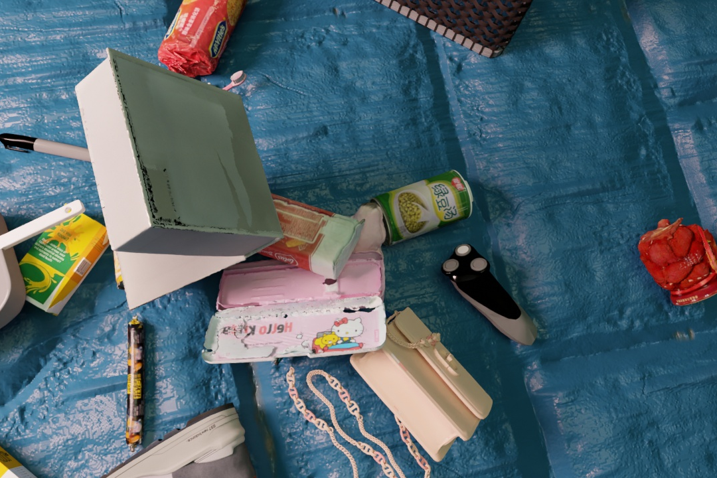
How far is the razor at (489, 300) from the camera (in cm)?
78.5
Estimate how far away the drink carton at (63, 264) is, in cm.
72.0
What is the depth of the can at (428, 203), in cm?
79.1
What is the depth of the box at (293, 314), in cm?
69.9
